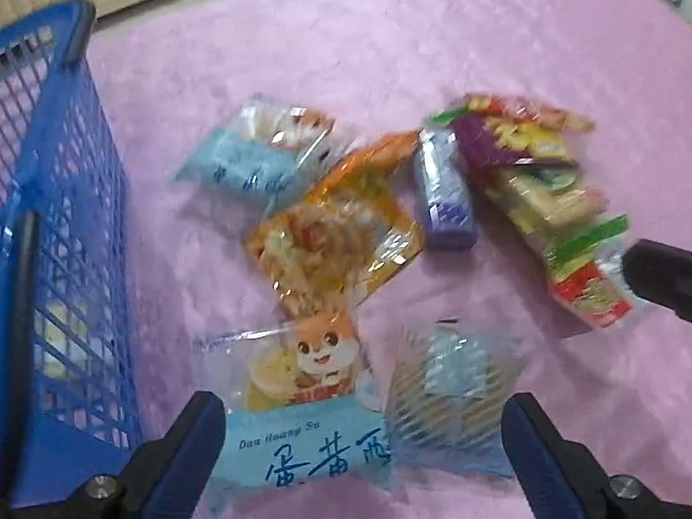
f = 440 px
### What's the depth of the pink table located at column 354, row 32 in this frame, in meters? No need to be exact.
0.34

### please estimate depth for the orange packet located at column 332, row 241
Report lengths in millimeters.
216

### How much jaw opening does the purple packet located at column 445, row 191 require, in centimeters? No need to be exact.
3

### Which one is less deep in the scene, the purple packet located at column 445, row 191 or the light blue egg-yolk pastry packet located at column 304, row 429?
light blue egg-yolk pastry packet

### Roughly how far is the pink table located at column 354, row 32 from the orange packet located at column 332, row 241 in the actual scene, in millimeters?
228

